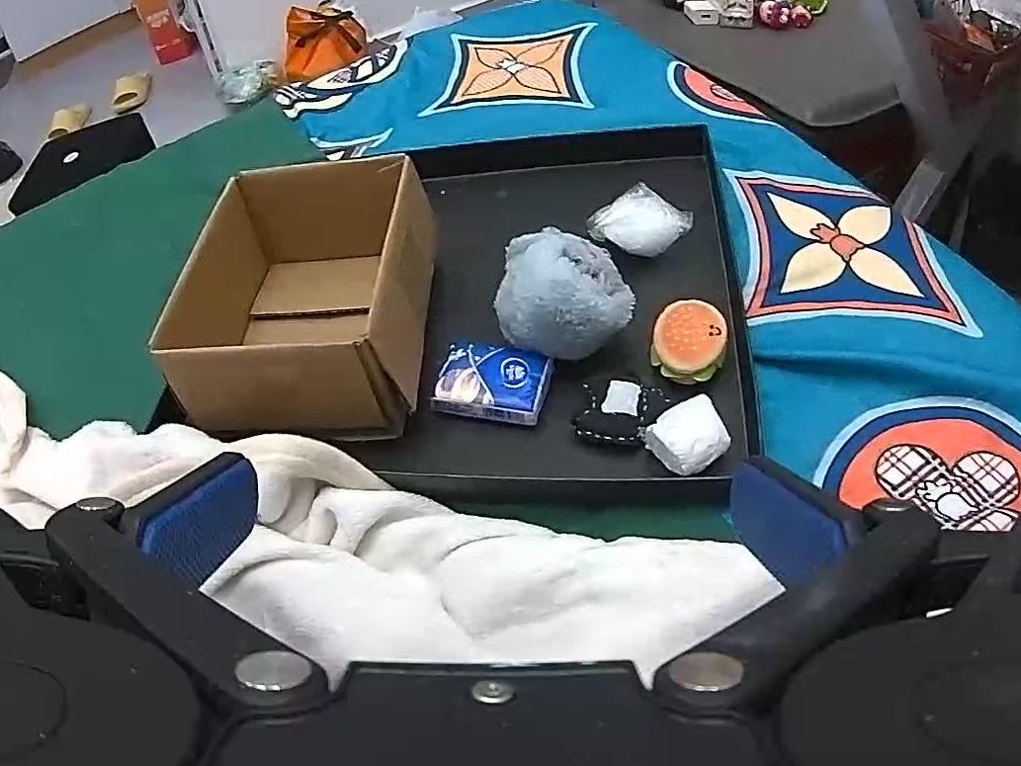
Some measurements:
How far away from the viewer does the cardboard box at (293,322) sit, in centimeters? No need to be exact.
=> 56 centimeters
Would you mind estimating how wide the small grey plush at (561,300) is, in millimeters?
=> 87 millimeters
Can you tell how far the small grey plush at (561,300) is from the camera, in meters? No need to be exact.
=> 0.46 meters
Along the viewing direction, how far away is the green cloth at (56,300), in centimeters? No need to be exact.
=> 67 centimeters
